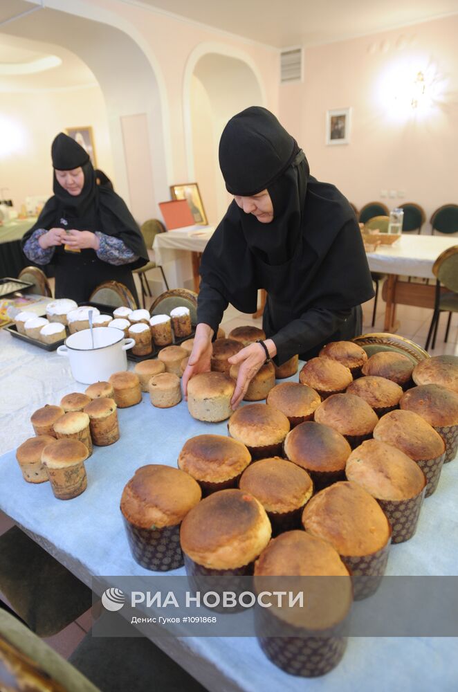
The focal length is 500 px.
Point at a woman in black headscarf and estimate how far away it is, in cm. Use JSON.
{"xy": [279, 252], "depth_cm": 149.7}
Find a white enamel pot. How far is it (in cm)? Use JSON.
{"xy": [97, 355], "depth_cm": 155.0}
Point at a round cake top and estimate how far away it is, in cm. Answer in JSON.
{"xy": [225, 530], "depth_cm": 87.3}
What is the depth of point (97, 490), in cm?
114.5
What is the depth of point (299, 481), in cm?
98.2
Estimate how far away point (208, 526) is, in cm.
88.4
